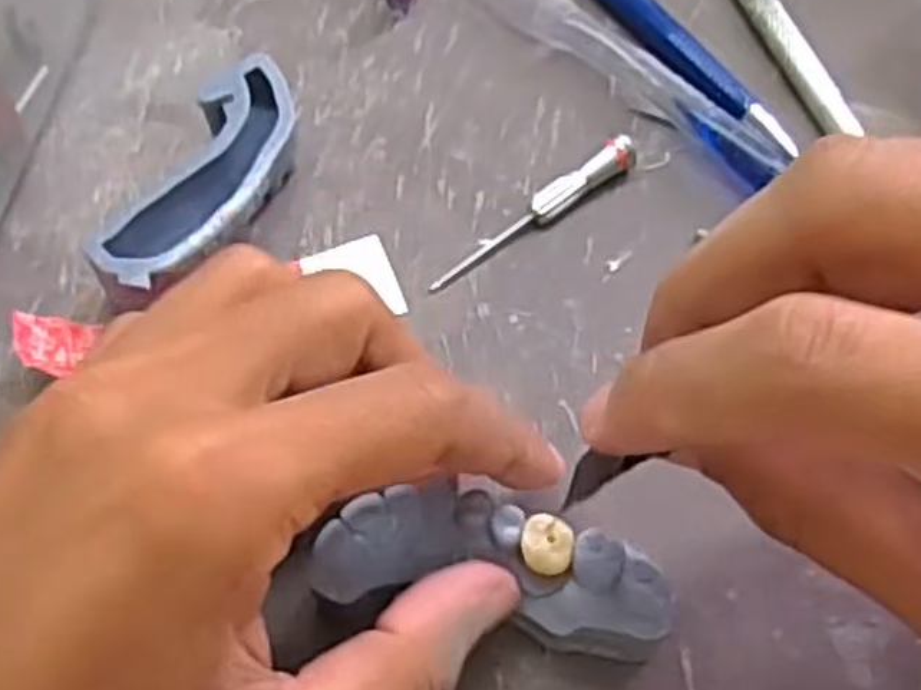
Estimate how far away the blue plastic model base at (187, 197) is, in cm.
24.7
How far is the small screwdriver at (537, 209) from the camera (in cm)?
25.4
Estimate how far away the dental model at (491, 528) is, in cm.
21.1
